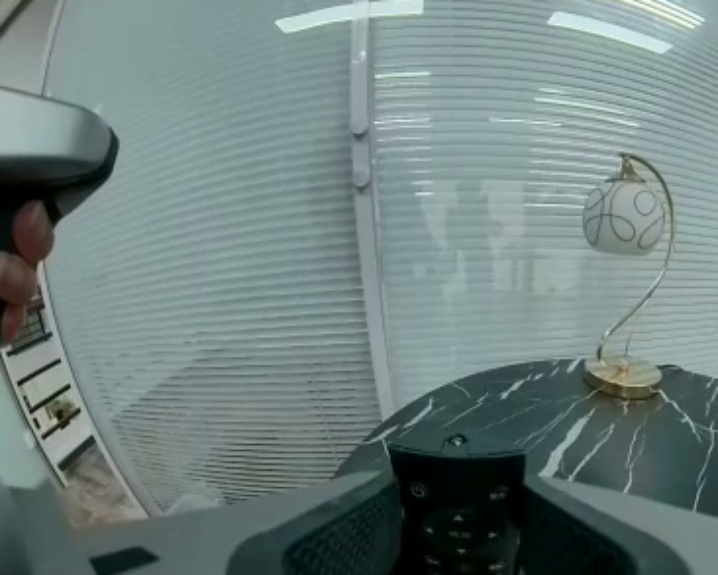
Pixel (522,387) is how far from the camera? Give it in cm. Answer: 43.7 cm
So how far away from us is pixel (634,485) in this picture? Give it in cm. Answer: 17.8 cm
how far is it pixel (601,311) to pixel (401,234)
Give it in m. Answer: 0.459 m
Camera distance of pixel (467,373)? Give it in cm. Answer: 58.4 cm
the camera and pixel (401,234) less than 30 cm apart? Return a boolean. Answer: false
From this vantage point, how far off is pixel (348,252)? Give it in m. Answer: 0.600 m
